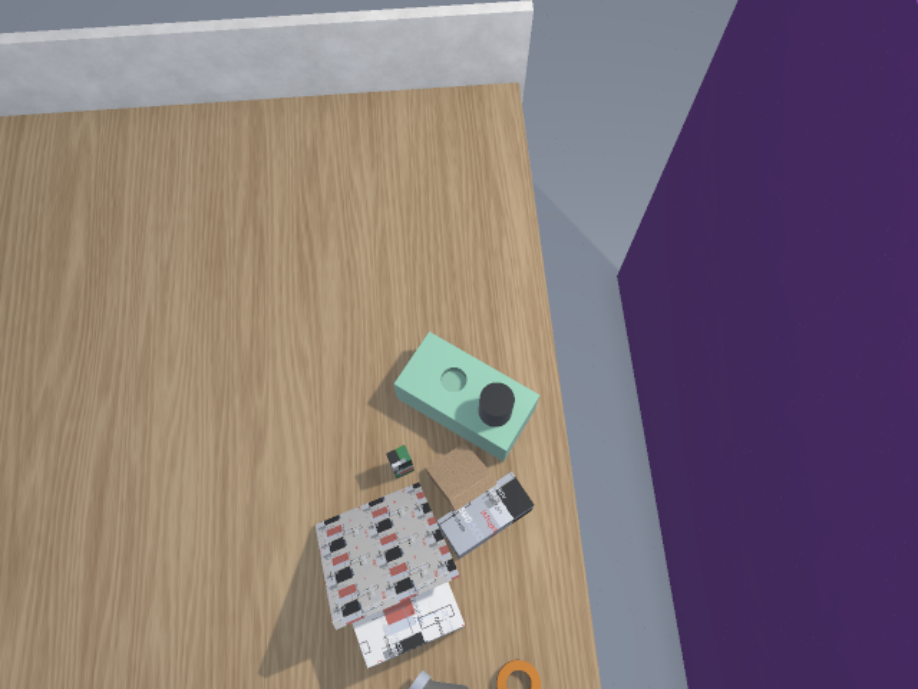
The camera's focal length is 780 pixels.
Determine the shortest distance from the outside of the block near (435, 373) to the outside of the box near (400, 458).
About 6.5 cm.
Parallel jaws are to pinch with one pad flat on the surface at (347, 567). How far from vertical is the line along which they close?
About 47 deg.
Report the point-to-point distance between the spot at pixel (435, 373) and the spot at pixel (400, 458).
About 12.8 cm.
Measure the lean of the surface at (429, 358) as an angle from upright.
About 90 deg.
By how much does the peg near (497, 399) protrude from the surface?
About 5.4 cm.
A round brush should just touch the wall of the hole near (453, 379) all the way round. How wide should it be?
About 3.6 cm.
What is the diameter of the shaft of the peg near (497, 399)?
About 4.6 cm.
